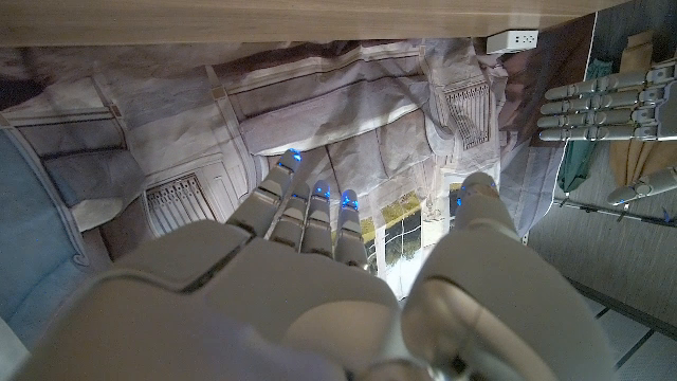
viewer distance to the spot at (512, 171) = 101.1 centimetres.
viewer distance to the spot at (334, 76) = 57.6 centimetres.
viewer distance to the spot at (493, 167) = 88.0 centimetres.
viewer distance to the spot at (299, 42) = 53.7 centimetres.
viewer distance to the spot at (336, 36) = 55.5 centimetres.
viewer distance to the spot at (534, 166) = 97.8 centimetres.
